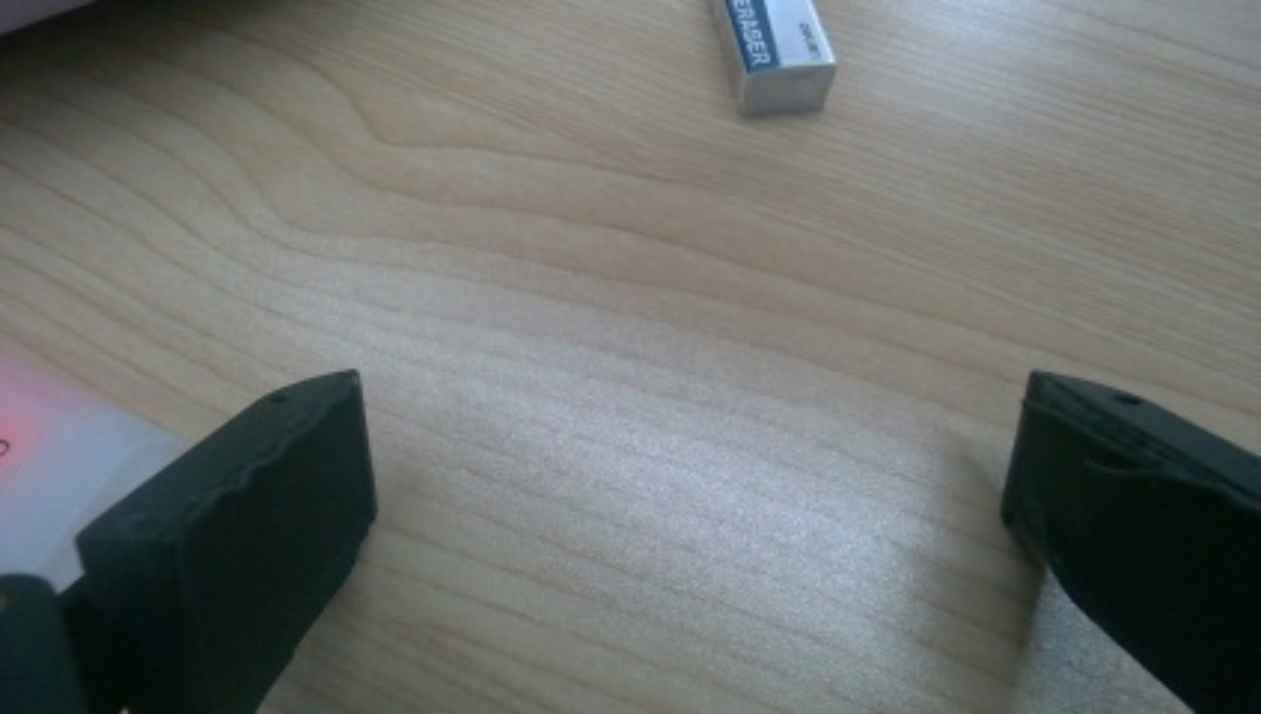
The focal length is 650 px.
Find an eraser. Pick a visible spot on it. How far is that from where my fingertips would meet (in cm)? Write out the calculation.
Where the fingertips would meet: pixel (680, 394), depth ~ 11.2 cm
Eraser: pixel (771, 37), depth ~ 12.7 cm
Forward = object depth - fingertip depth = 12.7 - 11.2 = 1.5 cm
Right of the fingertips ~ 1.9 cm
Down from the fingertips ~ -6.9 cm
Straight-line distance = sqrt(forward**2 + right**2 + down**2) = sqrt(1.5**2 + 1.9**2 + (-6.9)**2) = 7.3 cm
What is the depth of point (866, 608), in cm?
9.2
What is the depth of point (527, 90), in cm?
13.6
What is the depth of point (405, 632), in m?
0.090
